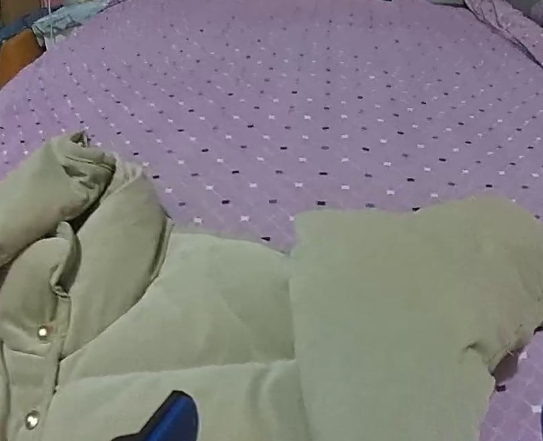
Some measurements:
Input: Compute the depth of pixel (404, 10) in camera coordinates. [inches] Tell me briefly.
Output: Relative to the camera, pixel (404, 10) sits at a depth of 41.2in.
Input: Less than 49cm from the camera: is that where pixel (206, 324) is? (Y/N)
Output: Y
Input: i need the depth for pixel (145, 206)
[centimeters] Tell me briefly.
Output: The camera is separated from pixel (145, 206) by 35.4cm.
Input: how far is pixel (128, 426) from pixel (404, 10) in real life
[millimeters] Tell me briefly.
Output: The segment joining pixel (404, 10) and pixel (128, 426) has a length of 1185mm.
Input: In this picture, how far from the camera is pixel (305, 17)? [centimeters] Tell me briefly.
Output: Pixel (305, 17) has a depth from the camera of 96.0cm.
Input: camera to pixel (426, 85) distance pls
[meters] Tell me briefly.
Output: From the lens, pixel (426, 85) is about 0.648m away.
